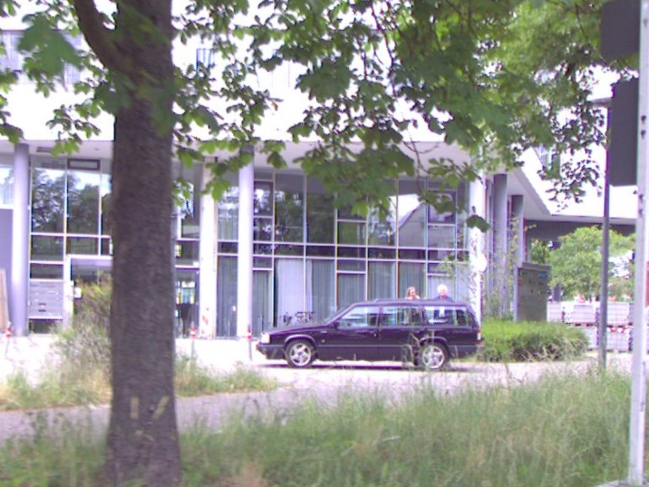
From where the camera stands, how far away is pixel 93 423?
5.05 m

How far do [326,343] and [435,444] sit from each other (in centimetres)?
1224

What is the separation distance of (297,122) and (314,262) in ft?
90.6

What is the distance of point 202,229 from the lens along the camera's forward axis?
3305 centimetres

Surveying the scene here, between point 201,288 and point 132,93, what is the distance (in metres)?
28.9

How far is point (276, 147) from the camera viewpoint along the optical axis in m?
7.66

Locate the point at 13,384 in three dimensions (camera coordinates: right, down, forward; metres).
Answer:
(-3.74, 1.63, 10.40)

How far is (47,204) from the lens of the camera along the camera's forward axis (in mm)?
41388

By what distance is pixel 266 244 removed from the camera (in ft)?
111

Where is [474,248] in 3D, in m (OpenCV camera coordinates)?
(3.91, 0.17, 24.70)

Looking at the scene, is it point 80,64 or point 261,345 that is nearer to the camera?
point 80,64

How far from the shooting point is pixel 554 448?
253 inches

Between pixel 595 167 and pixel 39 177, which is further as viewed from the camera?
pixel 595 167

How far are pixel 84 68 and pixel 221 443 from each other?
152 inches

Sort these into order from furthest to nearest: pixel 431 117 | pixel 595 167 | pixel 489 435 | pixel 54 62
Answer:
pixel 595 167, pixel 489 435, pixel 431 117, pixel 54 62

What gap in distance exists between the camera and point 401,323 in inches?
804

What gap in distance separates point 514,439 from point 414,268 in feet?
96.9

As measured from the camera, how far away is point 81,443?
5953 mm

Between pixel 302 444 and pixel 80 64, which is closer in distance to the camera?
pixel 80 64

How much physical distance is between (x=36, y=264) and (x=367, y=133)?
34800mm

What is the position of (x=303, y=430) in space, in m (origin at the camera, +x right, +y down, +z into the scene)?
(-0.19, 1.51, 7.51)

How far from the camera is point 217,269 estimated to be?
3323cm

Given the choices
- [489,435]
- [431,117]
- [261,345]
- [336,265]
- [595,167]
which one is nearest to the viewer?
[431,117]
